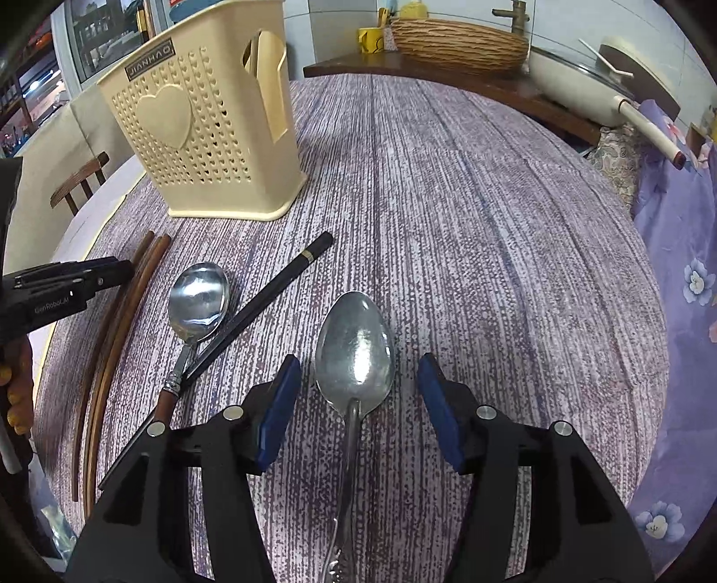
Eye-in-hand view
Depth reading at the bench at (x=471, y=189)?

Around 20.3 cm.

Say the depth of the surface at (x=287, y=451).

Around 10.7 cm.

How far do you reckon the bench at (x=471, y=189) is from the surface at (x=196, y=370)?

Around 23.3 cm.

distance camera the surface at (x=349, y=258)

Around 16.7 cm.

